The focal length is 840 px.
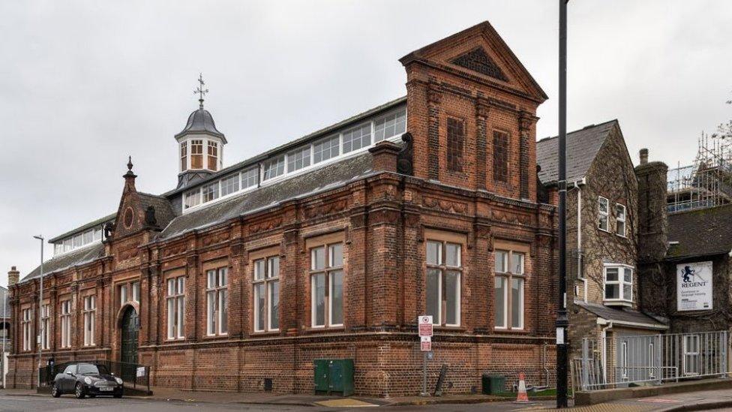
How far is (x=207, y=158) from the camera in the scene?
48000 mm

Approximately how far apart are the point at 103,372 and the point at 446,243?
14299 mm

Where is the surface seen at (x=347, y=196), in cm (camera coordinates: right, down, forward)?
(-58, -28, 2641)

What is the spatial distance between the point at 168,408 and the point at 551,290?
1444 cm

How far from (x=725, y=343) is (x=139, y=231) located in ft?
85.9

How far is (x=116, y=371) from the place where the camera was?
37750mm

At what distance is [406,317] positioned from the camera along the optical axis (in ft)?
81.7

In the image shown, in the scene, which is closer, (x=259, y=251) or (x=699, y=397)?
(x=699, y=397)

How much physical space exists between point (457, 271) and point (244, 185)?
12929 millimetres

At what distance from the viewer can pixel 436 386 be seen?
83.1 ft

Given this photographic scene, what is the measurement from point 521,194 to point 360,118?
632 cm

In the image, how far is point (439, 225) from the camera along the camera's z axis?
26.4 meters

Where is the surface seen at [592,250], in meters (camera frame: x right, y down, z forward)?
(9.27, 1.81, 34.19)

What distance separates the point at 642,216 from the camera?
37.2 meters

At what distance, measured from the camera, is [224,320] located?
3281cm

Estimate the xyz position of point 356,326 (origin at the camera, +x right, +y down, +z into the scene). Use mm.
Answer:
(-283, 3629, 25297)

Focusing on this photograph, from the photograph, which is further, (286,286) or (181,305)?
(181,305)

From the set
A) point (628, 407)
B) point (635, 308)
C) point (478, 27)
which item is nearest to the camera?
point (628, 407)

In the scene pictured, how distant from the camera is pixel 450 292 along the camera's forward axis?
88.3ft

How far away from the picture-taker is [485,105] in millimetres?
28391

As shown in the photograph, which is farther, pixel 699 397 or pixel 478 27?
pixel 478 27

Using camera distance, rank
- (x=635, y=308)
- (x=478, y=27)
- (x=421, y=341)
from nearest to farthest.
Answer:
(x=421, y=341) → (x=478, y=27) → (x=635, y=308)

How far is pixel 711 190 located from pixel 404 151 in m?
33.2
